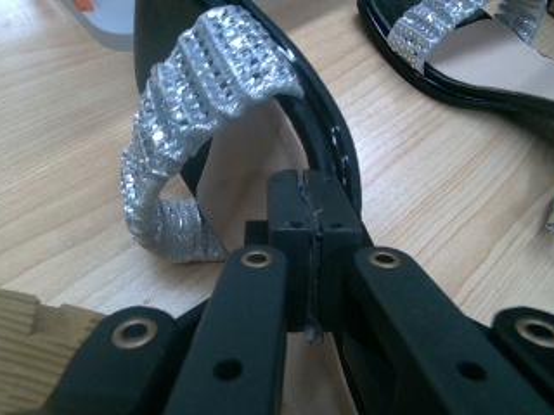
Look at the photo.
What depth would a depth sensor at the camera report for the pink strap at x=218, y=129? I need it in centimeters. Pink strap not found
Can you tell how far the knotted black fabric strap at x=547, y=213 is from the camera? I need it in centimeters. Not in view
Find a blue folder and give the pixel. Not visible
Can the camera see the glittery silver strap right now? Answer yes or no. Yes
